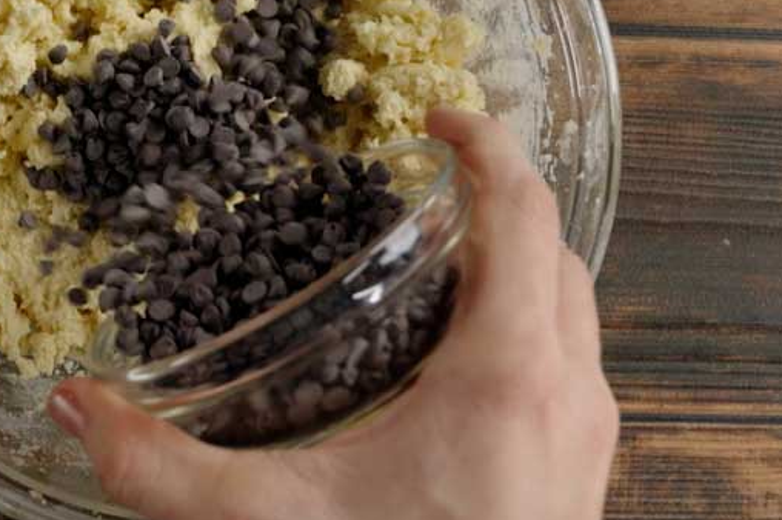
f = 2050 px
Along the camera's viewing axis, the small glass bowl seen at (320, 328) is 503 millimetres out.
